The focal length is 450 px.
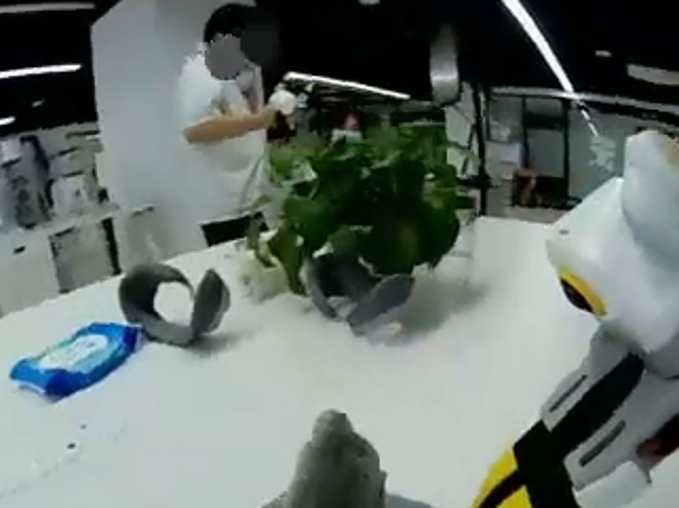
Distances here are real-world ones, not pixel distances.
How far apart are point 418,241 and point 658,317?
1.677 ft

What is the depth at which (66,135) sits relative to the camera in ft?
17.806

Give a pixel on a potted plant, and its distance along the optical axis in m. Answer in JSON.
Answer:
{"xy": [376, 199], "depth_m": 0.655}

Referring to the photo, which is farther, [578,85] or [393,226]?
[578,85]

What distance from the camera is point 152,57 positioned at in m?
2.925

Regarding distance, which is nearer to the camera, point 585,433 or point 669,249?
point 669,249

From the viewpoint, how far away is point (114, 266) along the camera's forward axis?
3.885 meters

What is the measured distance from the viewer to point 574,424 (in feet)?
0.620

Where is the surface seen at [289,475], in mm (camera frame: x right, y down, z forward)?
(-39, 177, 327)

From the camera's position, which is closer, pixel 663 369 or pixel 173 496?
pixel 663 369

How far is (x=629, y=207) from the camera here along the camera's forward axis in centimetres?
12.9

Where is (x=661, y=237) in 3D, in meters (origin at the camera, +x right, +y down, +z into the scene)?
(0.105, -0.012, 0.119)

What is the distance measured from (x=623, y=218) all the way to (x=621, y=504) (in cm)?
11.4

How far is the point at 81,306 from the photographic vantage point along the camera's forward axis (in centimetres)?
78.6

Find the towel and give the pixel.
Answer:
(334, 473)

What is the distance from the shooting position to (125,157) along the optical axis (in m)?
3.304

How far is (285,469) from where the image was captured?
334mm

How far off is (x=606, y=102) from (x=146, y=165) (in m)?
6.355

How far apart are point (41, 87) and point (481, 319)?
6359 millimetres
